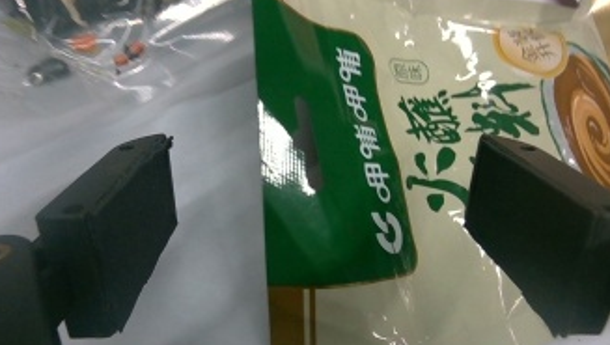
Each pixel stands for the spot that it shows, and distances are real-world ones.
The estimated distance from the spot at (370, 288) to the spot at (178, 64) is three inches.
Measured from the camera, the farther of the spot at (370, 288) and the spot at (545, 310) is the spot at (370, 288).
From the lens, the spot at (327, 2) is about five inches away.
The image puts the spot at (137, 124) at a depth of five inches.
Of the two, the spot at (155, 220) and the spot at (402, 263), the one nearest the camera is the spot at (155, 220).
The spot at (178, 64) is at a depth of five inches.
